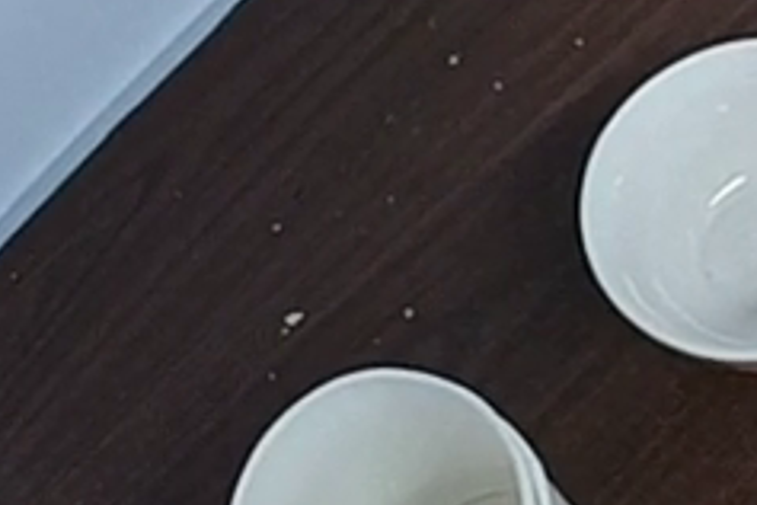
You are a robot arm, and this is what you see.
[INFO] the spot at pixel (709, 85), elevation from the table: 56mm
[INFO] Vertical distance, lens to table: 376mm
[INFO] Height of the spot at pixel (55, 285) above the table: 0mm
